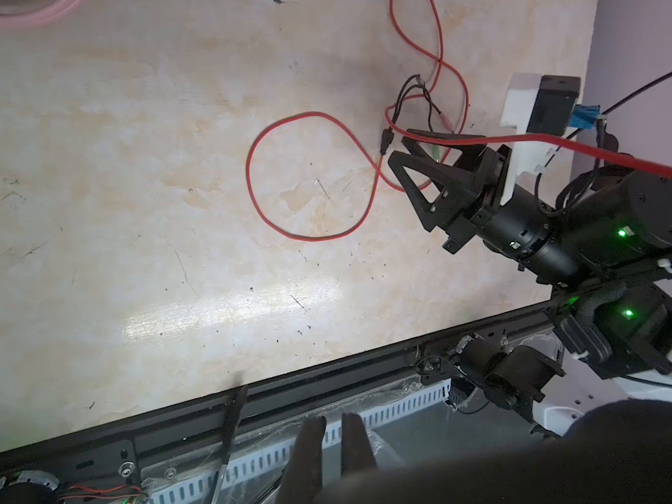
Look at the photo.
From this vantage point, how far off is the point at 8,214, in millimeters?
Around 277 mm
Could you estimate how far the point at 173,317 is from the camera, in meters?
Around 0.36 m
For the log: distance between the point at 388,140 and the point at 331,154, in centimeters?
Around 8 cm
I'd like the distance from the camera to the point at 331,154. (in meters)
Around 0.40 m
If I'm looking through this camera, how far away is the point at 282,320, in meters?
Around 0.42 m
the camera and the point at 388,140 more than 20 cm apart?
Yes
